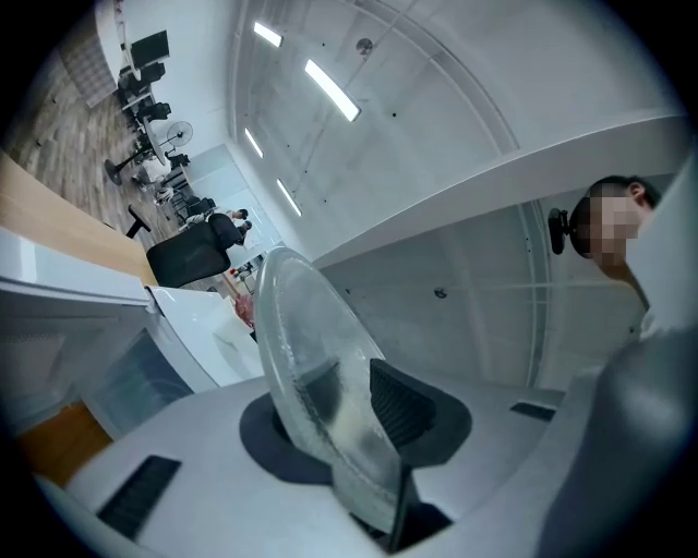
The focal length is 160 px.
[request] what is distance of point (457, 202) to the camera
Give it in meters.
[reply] approximately 0.80 metres
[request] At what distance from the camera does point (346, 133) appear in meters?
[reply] approximately 2.07 metres
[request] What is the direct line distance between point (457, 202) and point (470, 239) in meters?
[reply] approximately 1.20 metres
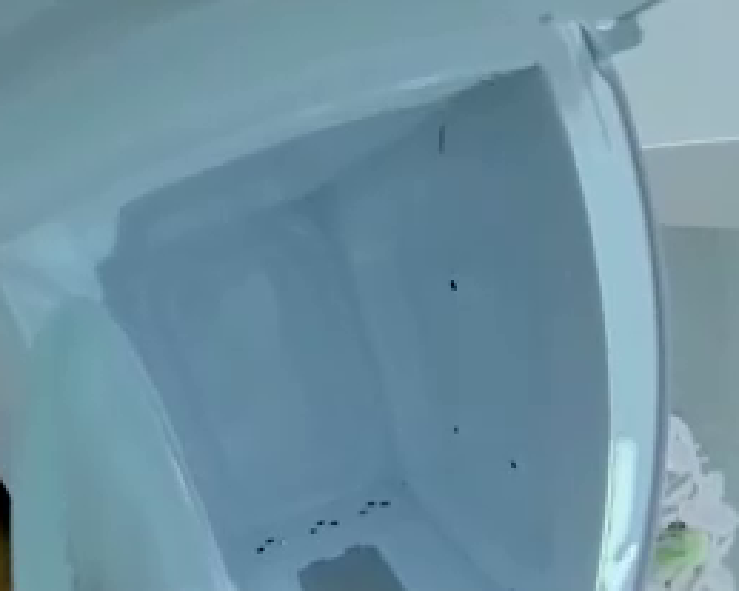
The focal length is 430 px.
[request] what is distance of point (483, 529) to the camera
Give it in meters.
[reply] approximately 0.29 metres
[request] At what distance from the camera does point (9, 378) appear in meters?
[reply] approximately 0.08 metres
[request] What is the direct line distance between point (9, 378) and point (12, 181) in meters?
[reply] approximately 0.05 metres
